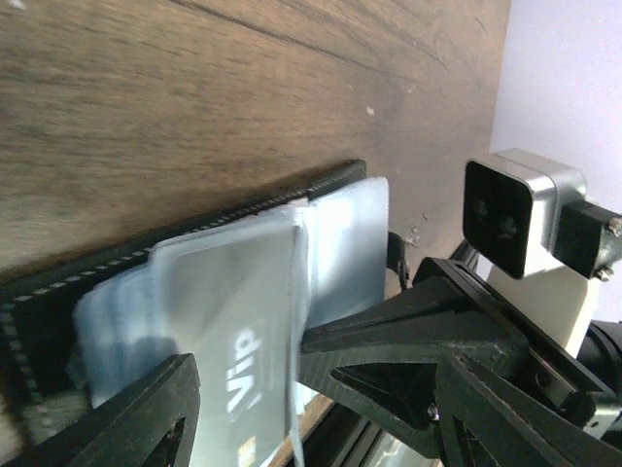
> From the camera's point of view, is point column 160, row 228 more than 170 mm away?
No.
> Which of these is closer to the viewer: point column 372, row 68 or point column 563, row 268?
Point column 563, row 268.
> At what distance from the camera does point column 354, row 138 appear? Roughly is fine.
181 mm.
